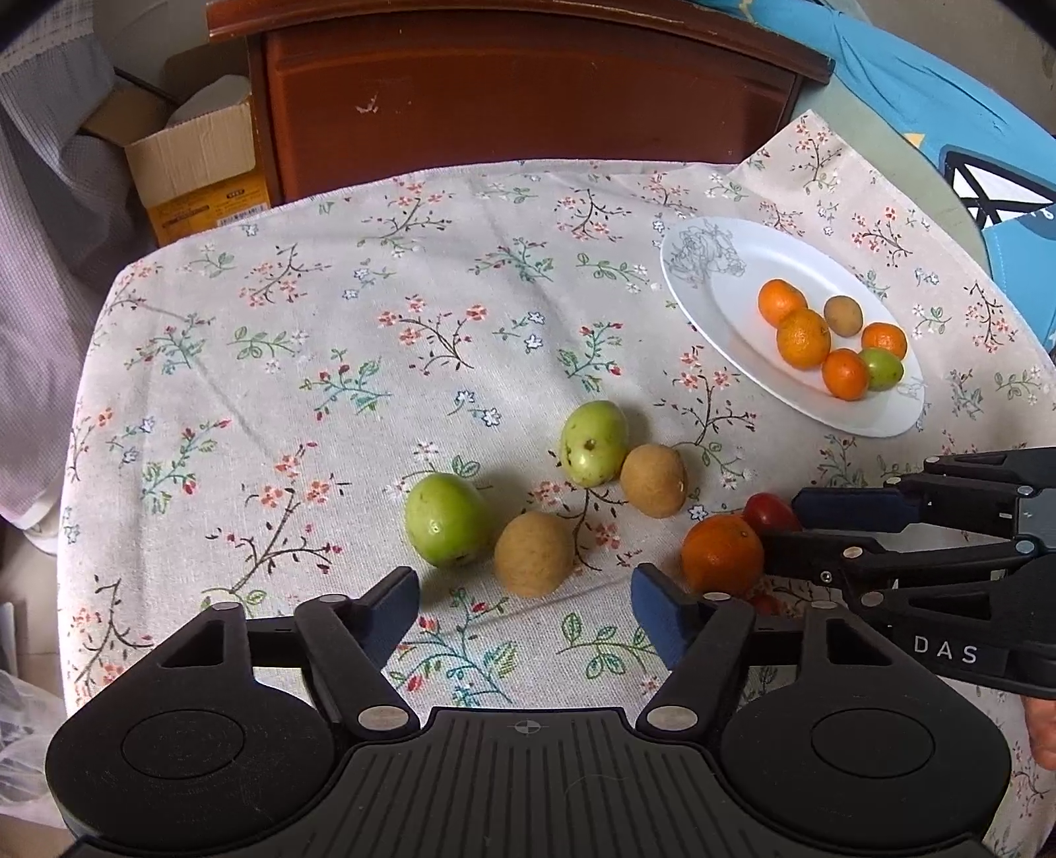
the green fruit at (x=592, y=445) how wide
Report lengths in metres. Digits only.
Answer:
0.027
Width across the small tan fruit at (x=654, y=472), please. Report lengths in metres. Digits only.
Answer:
0.026
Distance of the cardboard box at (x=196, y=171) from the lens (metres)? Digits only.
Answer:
0.310
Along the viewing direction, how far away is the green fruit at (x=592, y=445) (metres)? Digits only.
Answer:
0.185
